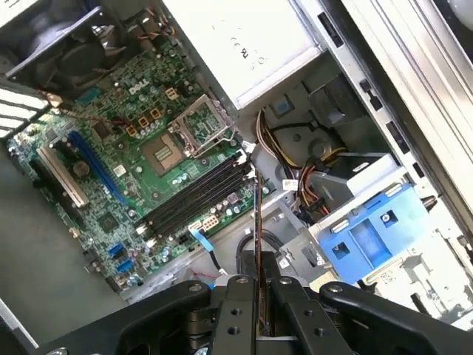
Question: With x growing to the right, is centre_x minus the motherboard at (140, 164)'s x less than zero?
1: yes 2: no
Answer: 2

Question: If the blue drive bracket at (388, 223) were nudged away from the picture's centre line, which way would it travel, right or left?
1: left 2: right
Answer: 2

